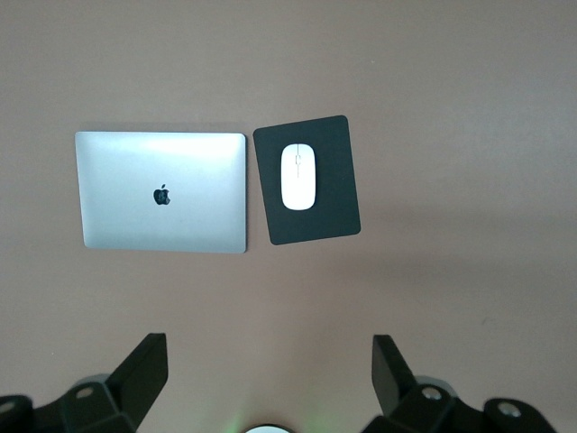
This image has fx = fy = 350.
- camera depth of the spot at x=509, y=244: 62.0 cm
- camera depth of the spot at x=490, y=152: 59.6 cm
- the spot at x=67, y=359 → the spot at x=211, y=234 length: 40.3 cm
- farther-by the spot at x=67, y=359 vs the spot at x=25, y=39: 10.1 cm
